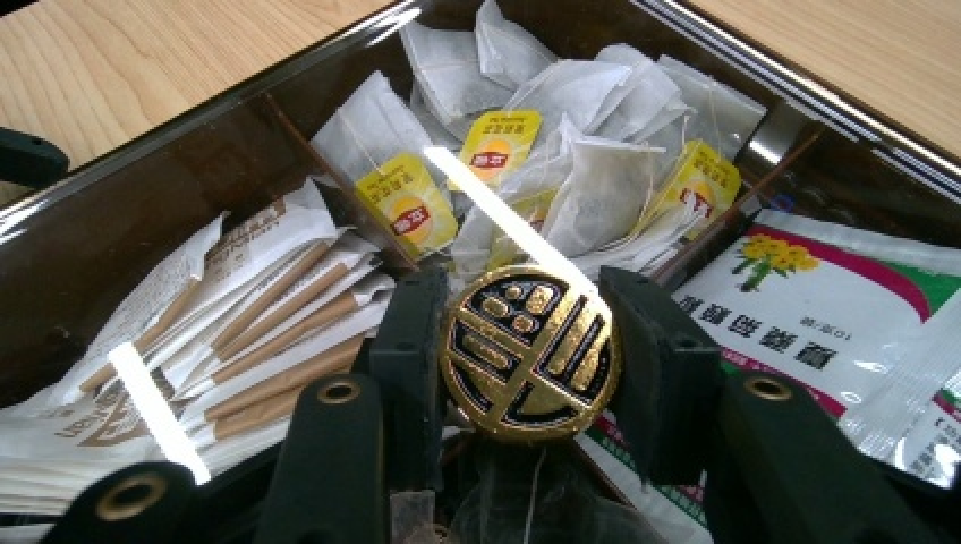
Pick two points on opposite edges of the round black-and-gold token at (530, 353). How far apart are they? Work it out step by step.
Actual size ≈ 3.2 cm
Edges: (530, 266), (530, 440)
Apparent size = 440 − 266 = 174 px
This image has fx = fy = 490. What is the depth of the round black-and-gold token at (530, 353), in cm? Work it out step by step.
Distance = focal length × actual size ÷ apparent size = 490 × 3.2 ÷ 174 = 9.0 cm
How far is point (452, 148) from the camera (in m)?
0.17
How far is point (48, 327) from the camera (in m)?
0.15
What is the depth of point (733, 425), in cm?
6.5
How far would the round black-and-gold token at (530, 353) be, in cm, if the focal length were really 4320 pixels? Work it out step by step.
Distance = focal length × actual size ÷ apparent size = 4320 × 3.2 ÷ 174 = 79.4 cm
